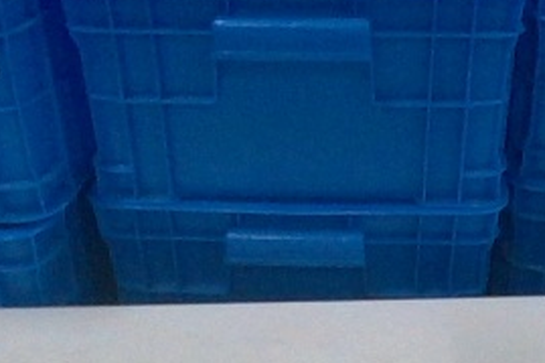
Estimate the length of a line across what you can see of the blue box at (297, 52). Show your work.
Actual span ~ 29.1 cm
Opposite edges: (81, 50), (510, 54)
Span in the image = sqrt((510 - 81)**2 + (54 - 50)**2) = 429 px
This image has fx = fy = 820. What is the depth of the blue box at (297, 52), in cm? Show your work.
Distance from the camera = focal length * actual span / span in the image = 820 * 29.1 / 429 = 55.6 cm
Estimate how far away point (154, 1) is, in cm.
53.5
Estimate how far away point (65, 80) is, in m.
0.58
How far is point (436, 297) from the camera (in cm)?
65.6
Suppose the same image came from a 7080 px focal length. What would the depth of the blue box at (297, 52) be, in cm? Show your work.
Distance from the camera = focal length * actual span / span in the image = 7080 * 29.1 / 429 = 480.3 cm
